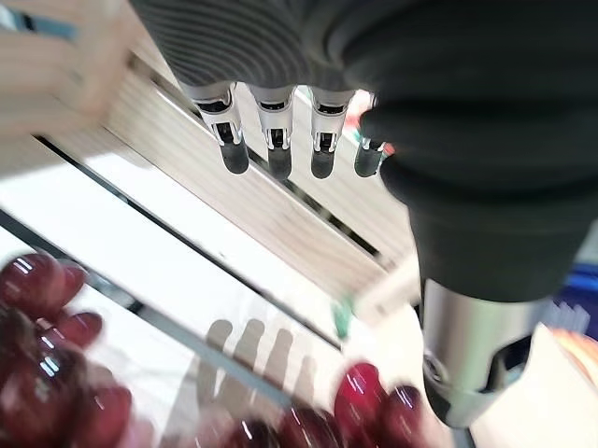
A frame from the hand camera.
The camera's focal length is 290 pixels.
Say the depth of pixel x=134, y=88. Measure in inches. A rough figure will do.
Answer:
11 inches
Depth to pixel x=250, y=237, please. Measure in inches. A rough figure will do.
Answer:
13 inches
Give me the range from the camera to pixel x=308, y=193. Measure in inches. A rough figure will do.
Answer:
12 inches
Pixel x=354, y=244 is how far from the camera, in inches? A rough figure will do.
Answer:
12 inches
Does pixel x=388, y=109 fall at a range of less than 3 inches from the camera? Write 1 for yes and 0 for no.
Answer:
1
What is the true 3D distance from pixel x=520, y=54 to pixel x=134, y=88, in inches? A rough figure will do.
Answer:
13 inches
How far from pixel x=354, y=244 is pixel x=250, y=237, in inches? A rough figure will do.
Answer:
5 inches
